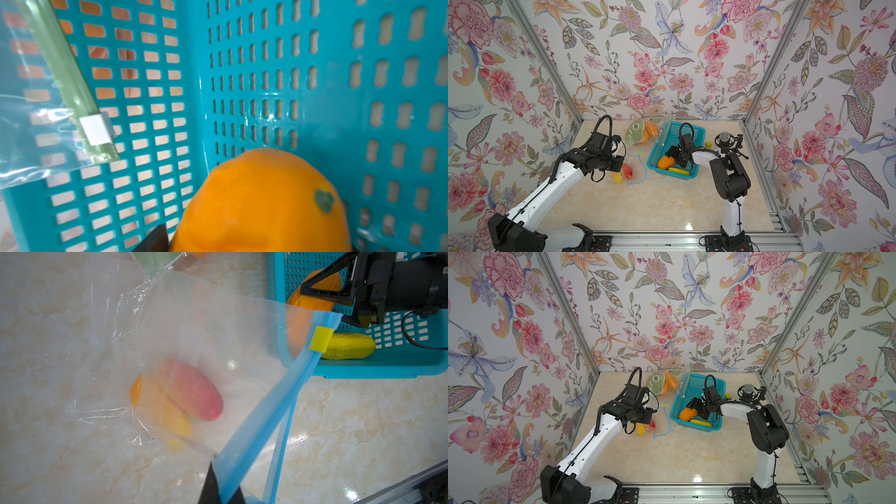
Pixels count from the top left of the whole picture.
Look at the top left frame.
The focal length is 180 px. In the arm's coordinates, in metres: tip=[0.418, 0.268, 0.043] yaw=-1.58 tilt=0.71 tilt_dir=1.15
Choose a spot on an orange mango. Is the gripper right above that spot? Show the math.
Orange mango: at (259, 217)
Where the gripper would land: (250, 238)
Error right in the image ≈ 0.020 m
Error up in the image ≈ 0.030 m
Image right, in the arm's axes = (cos(yaw), sin(yaw)) = (cos(-1.58), sin(-1.58)) = (-0.009, -1.000)
Image up, in the arm's axes = (-sin(yaw), cos(yaw)) = (1.000, -0.009)
Move = error right · image right + error up · image up = 0.020 · (-0.009, -1.000) + 0.030 · (1.000, -0.009) = (0.030, -0.020) m
New position = tip + move = (0.418, 0.268) + (0.030, -0.020) = (0.448, 0.248) m
Distance to move = √(0.030² + (-0.020)²) = 0.036 m
Lined up (within 0.02 m)? 0.036 ≥ 0.02, so no
